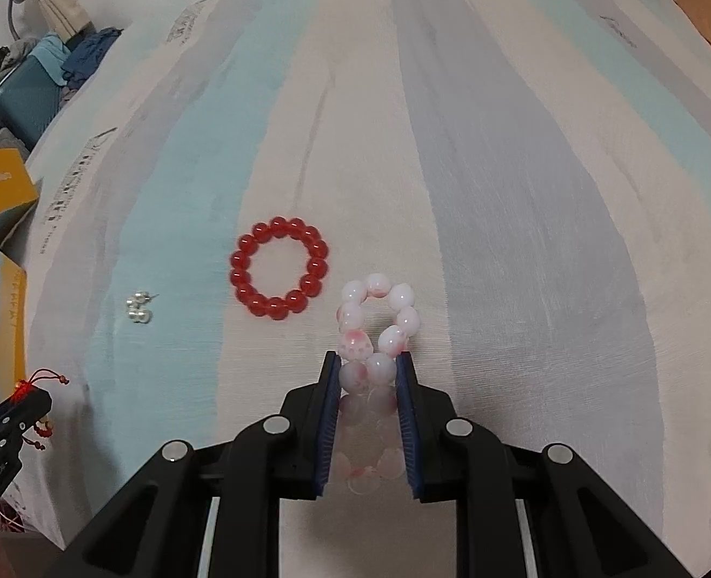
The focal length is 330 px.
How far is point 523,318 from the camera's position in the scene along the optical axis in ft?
0.62

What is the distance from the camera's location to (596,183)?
22.0cm

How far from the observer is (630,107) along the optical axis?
25.9cm

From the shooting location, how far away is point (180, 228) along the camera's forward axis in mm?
266

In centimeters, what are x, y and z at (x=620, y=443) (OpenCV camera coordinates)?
(16.5, 9.9, 14.4)

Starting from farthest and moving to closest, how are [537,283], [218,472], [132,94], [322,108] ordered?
[132,94]
[322,108]
[537,283]
[218,472]

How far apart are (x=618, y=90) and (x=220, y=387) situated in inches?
21.67

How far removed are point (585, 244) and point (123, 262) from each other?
39.6 centimetres

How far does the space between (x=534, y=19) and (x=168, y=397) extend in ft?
2.39

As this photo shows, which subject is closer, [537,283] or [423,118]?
[537,283]

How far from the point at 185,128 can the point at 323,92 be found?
0.600 feet

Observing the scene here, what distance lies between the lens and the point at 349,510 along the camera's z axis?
6.31 inches

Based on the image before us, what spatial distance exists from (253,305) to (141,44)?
3.196 feet

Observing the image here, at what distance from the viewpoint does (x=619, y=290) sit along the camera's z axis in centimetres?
18.2

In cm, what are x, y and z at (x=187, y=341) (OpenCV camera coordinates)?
(-12.2, 3.9, 21.8)

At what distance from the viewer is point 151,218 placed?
28.2 cm

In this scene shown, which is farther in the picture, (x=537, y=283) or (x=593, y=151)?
(x=593, y=151)

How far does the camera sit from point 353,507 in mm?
161

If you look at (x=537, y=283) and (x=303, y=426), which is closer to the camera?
(x=303, y=426)

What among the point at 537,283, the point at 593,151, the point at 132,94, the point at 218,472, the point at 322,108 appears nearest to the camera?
the point at 218,472

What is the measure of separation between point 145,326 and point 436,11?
61.2cm

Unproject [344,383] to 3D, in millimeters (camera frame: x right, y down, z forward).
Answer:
(-4, 35, 120)

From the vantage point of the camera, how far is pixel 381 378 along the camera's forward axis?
121 mm
